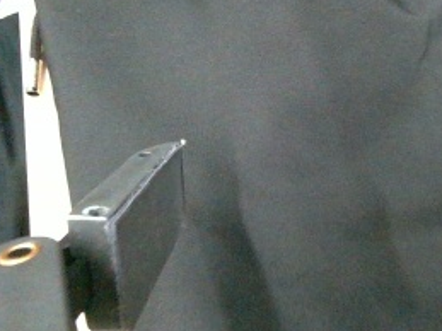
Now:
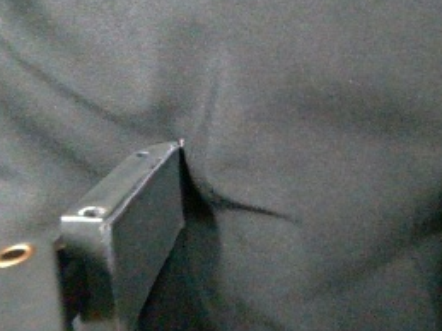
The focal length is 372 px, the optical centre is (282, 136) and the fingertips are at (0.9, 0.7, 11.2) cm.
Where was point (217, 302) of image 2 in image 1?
[256, 272]
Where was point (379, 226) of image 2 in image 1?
[363, 209]
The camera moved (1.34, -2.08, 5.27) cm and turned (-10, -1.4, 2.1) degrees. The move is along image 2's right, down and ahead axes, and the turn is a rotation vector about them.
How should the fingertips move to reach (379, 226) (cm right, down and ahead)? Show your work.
In image 1: (363, 209)
Lens distortion: small
With the camera's turn undone = (363, 209) rotated by (10, 1.4, -2.1) degrees = (372, 140)
Disparity in y = 140 - 226 = -86 px
Pixels from centre = 140 - 136 = 4 px
Depth = (focal length * move down - pixels from centre * move ahead) / disparity = (372 * (-2.08) - 4 * 5.27) / (-86) = (-773.76 - 21.08) / (-86) = -794.84 / (-86) = 9.2 cm
Right of the camera = (x - centre x) * depth / focal length = (379 - 282) * 9.2 / 372 = 2.4 cm
Down from the camera = (y - centre y) * depth / focal length = (226 - 136) * 9.2 / 372 = 2.2 cm
Offset = (right, down, depth) - fingertips = (2.4, 2.2, 9.2) - (0.9, 0.7, 11.2) = (1.5, 1.5, -2.0) cm
Would closing now pinch that exact spot? yes
